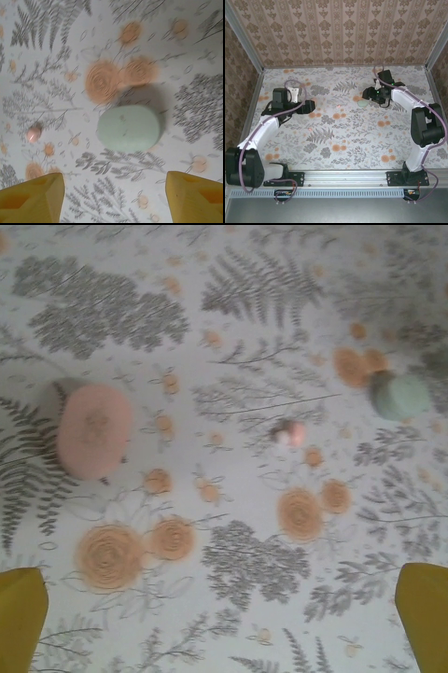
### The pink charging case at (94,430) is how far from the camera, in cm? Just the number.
21.6

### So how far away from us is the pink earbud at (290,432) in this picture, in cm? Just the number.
29.9

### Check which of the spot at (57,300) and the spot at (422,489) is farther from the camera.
spot at (422,489)

